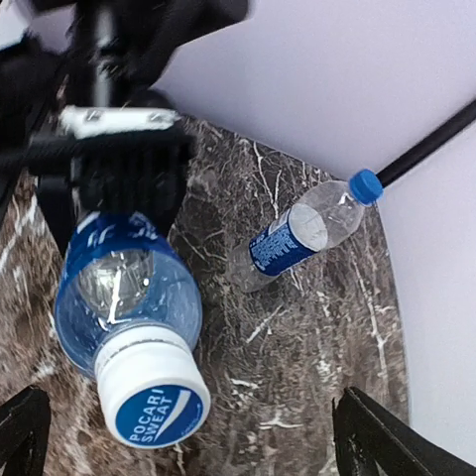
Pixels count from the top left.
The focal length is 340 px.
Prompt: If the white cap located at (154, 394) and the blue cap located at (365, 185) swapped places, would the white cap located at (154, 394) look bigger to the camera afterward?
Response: no

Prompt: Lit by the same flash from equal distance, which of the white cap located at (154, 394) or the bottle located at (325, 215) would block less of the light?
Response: the white cap

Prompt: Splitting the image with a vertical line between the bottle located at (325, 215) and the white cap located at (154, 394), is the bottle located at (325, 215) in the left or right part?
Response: right

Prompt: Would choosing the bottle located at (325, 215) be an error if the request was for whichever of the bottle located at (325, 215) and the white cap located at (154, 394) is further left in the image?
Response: yes

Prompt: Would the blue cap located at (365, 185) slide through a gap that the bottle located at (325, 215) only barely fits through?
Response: yes

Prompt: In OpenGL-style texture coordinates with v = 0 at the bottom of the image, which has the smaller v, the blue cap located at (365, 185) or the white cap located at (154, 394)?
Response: the white cap

